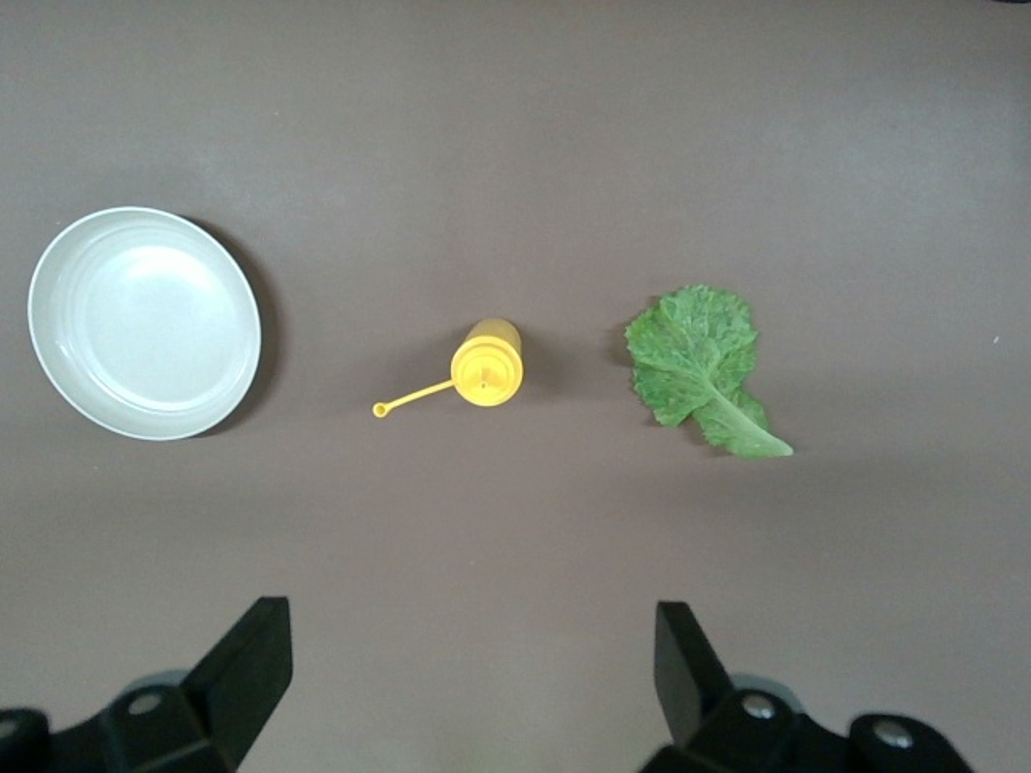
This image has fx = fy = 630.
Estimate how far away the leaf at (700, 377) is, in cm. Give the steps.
Actual size ≈ 13.9 cm
Opposite edges: (675, 292), (721, 444)
Apparent size = √((721 − 675)² + (444 − 292)²) = 159 px
Depth = focal length × actual size ÷ apparent size = 630 × 13.9 ÷ 159 = 55.1 cm
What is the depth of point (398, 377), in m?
0.559
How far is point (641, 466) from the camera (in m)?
0.574
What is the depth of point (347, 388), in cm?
56.1
